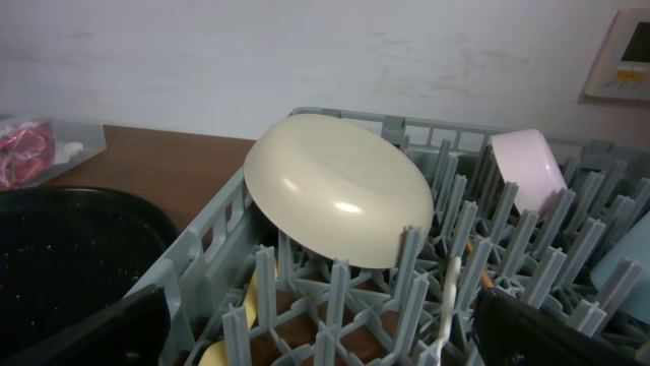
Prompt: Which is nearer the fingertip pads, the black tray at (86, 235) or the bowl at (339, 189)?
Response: bowl

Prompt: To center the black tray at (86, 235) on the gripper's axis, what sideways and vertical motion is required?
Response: left: 10.6 inches, down: 5.4 inches

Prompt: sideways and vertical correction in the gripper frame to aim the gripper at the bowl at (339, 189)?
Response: right: 0.5 inches, down: 1.9 inches

